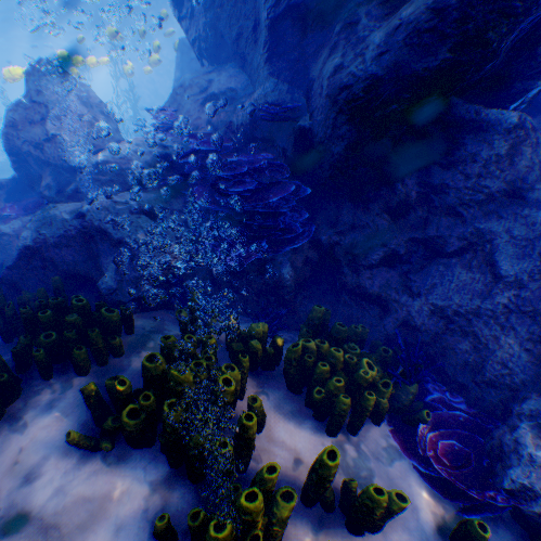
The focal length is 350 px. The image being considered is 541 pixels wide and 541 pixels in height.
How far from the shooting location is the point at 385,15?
14.0 ft

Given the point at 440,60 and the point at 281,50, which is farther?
the point at 281,50

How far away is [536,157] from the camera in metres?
4.24

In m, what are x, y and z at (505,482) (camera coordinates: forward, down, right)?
(2.95, 1.69, 1.86)

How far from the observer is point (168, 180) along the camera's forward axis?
21.2 feet

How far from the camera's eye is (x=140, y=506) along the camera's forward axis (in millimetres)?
2559

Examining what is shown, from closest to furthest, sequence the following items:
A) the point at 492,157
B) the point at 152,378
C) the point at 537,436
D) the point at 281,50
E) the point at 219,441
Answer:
the point at 219,441, the point at 152,378, the point at 537,436, the point at 492,157, the point at 281,50

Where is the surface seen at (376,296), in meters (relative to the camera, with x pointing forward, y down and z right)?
(4.93, 0.35, 1.45)

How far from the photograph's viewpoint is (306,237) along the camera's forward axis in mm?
5101

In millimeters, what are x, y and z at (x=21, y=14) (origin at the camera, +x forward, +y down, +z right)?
(33451, -26451, -25820)

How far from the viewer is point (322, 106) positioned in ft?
15.2

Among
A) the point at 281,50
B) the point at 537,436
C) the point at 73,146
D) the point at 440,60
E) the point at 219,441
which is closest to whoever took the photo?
the point at 219,441

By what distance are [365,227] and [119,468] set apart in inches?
161

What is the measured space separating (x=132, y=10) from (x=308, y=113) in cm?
3912

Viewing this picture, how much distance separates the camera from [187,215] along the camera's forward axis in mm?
6000

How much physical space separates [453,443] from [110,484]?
9.82 ft

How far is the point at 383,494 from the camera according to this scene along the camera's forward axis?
2.46m

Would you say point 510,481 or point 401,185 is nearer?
point 510,481

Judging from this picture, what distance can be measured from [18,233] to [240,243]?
19.6 ft

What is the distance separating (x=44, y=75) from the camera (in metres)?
7.92

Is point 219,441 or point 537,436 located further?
point 537,436

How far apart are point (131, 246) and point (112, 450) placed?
113 inches

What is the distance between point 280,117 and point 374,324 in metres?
3.82
